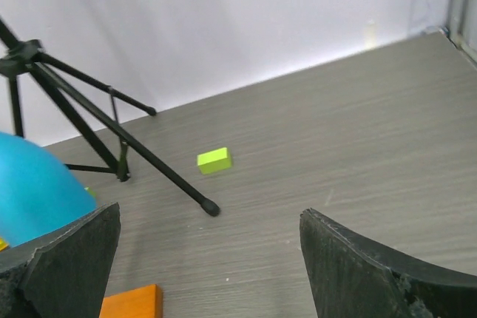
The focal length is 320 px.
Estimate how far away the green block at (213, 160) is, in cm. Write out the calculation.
Physical span ≈ 5.3 cm
Edge pixels: (198, 165), (230, 156)
Apparent span = √((230 − 198)² + (165 − 156)²) = 33 px
Distance from the camera = focal length × physical span / apparent span = 320 × 5.3 / 33 = 51.4 cm
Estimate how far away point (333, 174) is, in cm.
43.2
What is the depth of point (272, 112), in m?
0.566
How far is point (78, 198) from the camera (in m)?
0.280
